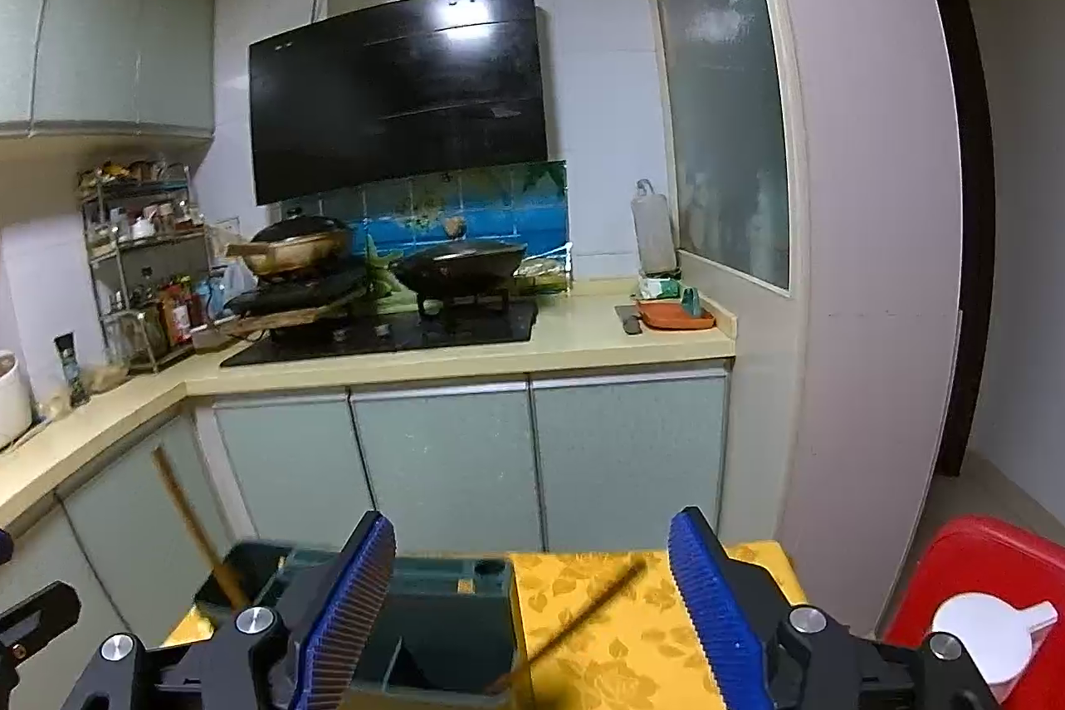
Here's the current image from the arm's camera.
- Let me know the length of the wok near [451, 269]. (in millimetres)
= 273
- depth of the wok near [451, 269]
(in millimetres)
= 1019
